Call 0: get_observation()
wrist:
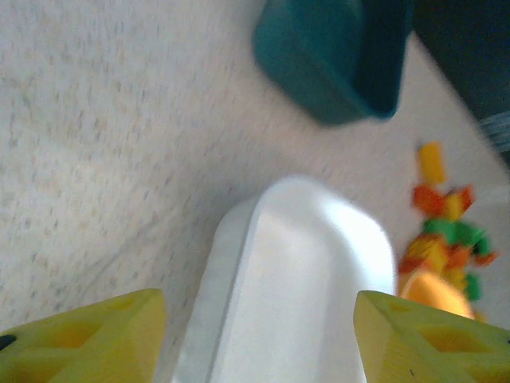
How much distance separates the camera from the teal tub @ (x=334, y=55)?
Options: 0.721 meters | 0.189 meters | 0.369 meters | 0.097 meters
0.369 meters
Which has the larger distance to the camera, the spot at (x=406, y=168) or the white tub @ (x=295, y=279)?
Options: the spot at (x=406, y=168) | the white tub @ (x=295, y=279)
the spot at (x=406, y=168)
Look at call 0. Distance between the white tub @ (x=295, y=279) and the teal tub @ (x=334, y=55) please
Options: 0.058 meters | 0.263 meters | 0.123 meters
0.263 meters
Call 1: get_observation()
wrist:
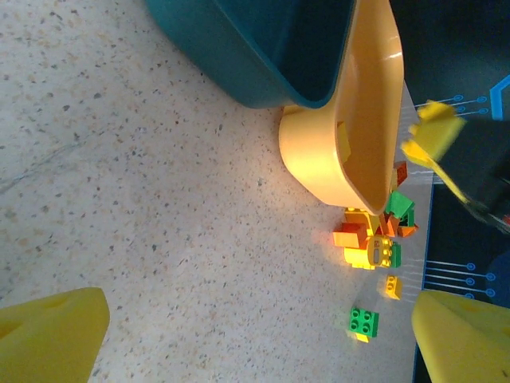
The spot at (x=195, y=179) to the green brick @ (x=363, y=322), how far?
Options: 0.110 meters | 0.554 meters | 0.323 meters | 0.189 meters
0.323 meters
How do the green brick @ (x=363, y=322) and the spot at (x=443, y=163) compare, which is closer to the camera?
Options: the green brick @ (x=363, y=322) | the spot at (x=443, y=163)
the spot at (x=443, y=163)
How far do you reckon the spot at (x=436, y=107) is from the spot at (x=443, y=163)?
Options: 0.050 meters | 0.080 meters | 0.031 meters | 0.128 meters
0.050 meters
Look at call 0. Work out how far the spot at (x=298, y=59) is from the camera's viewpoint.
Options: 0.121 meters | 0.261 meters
0.261 meters
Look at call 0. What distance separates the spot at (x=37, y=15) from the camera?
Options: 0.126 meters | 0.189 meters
0.189 meters
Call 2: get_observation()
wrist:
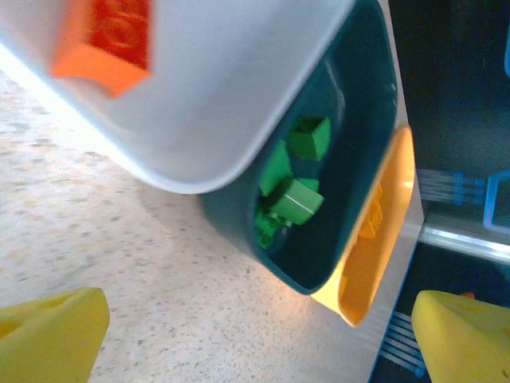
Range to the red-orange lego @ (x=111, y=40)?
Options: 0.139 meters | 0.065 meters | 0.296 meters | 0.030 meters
0.139 meters
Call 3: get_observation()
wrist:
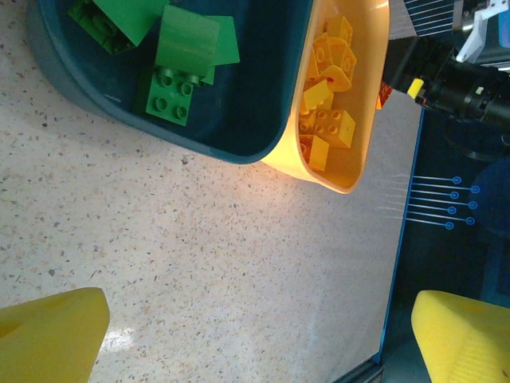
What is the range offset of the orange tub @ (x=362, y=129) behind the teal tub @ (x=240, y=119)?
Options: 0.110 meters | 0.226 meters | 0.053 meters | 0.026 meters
0.110 meters
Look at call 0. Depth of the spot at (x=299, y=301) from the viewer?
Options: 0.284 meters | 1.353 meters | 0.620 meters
0.284 meters
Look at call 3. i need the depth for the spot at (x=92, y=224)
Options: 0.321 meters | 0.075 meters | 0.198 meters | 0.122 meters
0.198 meters
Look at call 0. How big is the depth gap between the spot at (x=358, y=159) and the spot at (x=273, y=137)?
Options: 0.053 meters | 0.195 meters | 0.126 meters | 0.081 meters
0.081 meters
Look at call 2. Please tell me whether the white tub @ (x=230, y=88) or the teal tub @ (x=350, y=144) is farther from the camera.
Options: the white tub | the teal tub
the teal tub
